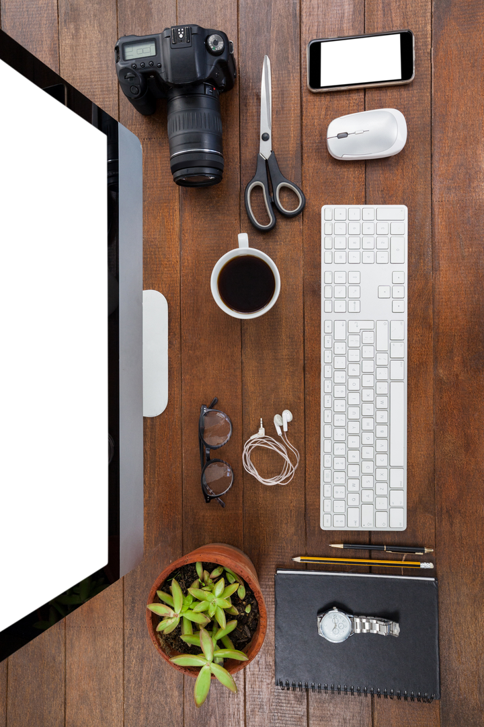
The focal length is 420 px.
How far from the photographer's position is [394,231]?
732mm

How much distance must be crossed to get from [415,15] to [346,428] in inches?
29.7

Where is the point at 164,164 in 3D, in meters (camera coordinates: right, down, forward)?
(-0.15, -0.38, 0.81)

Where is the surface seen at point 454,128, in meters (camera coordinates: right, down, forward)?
(0.39, -0.43, 0.76)

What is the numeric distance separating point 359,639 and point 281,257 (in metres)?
0.71

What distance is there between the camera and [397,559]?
2.57 ft

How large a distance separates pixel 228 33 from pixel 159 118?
0.66ft

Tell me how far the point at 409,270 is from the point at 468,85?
13.5 inches

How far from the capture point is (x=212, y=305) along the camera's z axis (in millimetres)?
810

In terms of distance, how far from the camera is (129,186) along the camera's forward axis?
1.84ft

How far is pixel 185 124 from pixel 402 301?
0.48 meters

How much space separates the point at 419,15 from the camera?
759 mm

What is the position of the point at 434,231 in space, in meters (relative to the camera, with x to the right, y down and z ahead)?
(0.36, -0.24, 0.78)

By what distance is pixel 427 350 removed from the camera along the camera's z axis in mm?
781

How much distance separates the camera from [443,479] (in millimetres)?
783

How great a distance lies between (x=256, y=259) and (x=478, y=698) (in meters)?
0.88

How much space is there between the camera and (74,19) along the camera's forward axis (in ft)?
2.66

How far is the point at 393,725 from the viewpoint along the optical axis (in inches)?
30.8
